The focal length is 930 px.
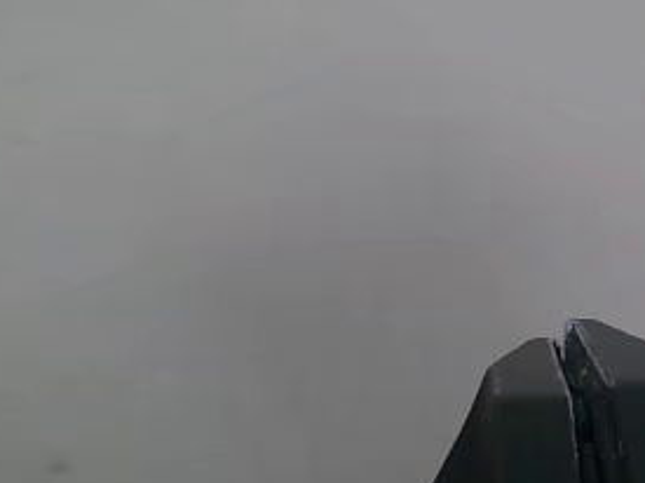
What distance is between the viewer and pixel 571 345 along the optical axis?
0.09 m

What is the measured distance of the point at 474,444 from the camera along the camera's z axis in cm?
7.2

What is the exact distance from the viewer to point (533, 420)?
0.230 ft

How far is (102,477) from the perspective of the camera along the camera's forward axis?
0.412 ft

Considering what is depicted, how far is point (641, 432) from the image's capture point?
0.216 ft

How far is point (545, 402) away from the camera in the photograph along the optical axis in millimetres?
72

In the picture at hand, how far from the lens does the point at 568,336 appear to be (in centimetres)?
8.8
